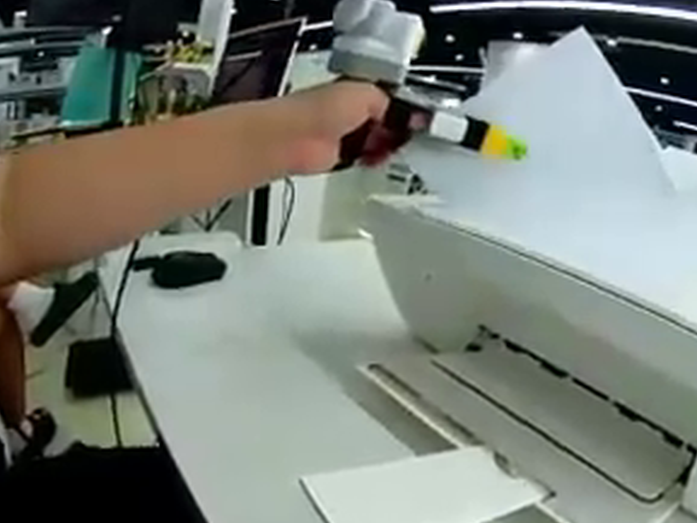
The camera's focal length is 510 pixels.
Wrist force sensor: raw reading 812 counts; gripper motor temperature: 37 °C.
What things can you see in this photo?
A printer with paper, a table with a dark object on it, a person's arm holding a device with a yellow and green tip, and part of someone's leg and foot.
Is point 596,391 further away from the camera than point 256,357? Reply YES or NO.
NO
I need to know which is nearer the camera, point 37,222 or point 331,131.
point 37,222
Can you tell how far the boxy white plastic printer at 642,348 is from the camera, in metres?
0.256
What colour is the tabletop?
White or pale grey
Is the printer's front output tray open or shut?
Open
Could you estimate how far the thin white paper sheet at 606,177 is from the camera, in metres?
0.405
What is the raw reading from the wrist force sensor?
The wrist force sensor's raw reading is 812 counts.
